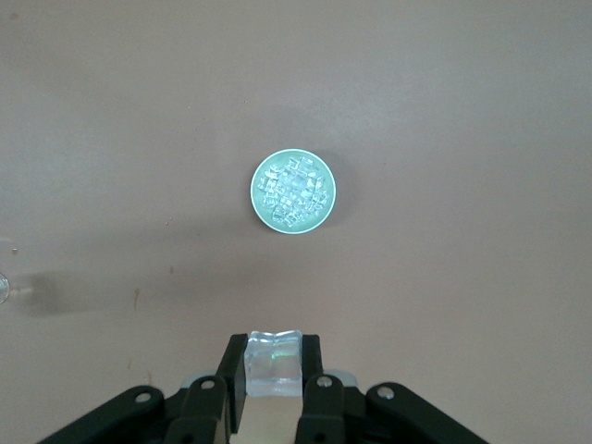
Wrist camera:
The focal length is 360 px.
Does the spot at 296,267 lie beyond 41 in of the camera?
no
When you look at this photo, can you tell me which of the two, the spot at 331,378 or the spot at 148,114, is positioned farther away from the camera that took it? Answer in a sentence.
As for the spot at 331,378 and the spot at 148,114, the farther away is the spot at 148,114.
Any idea how far the spot at 526,36 is from the spot at 124,65, in inches? Roughly is fine. Answer in a sentence.
The Euclidean distance from the spot at 526,36 to the spot at 124,65 measures 26 in.
Kindly provide the distance between the spot at 296,267 and the spot at 13,284. (in inches) Roughly is fine. Answer in a sentence.
The direct distance between the spot at 296,267 and the spot at 13,284 works out to 20 in.
